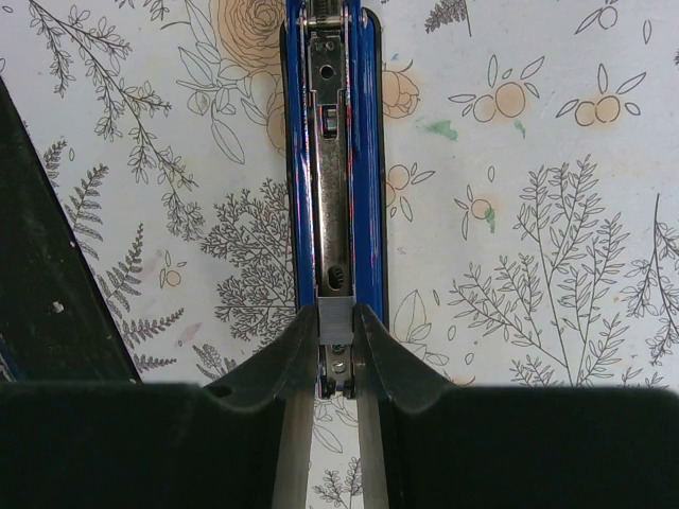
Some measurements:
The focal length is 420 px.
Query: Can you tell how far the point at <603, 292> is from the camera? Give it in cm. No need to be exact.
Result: 18
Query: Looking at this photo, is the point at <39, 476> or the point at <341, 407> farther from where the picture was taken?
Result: point at <341, 407>
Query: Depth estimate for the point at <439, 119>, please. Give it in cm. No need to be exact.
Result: 16
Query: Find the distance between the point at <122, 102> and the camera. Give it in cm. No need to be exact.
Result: 17
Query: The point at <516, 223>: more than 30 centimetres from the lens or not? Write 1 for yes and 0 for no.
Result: 0
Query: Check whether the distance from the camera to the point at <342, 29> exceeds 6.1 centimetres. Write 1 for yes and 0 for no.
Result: 1
